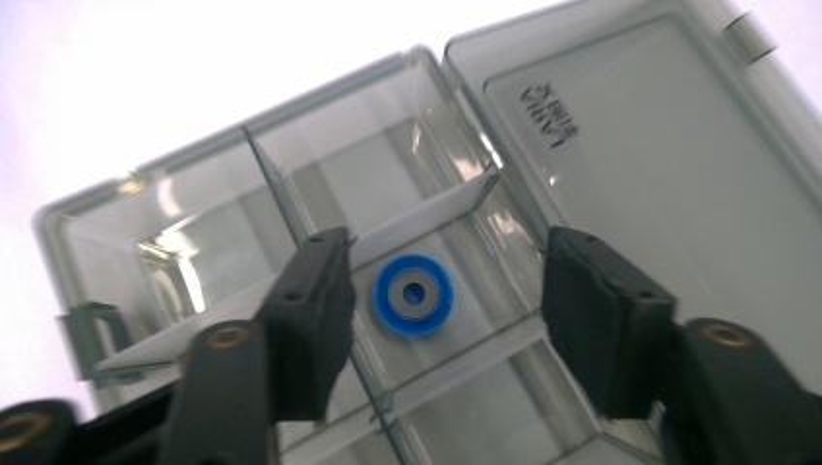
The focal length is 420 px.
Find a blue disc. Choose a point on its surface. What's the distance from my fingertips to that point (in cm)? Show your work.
Where the fingertips would meet: pixel (443, 256), depth ≈ 11.2 cm
Blue disc: pixel (411, 285), depth ≈ 15.6 cm
Forward = object depth - fingertip depth = 15.6 - 11.2 = 4.4 cm
Right of the fingertips ≈ -0.8 cm
Down from the fingertips ≈ 1.3 cm
Total distance = sqrt(forward^2 + right^2 + down^2) = sqrt(4.4^2 + (-0.8)^2 + 1.3^2) = 4.7 cm
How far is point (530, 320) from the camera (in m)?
0.160
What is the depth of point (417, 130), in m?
0.175
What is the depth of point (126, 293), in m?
0.156
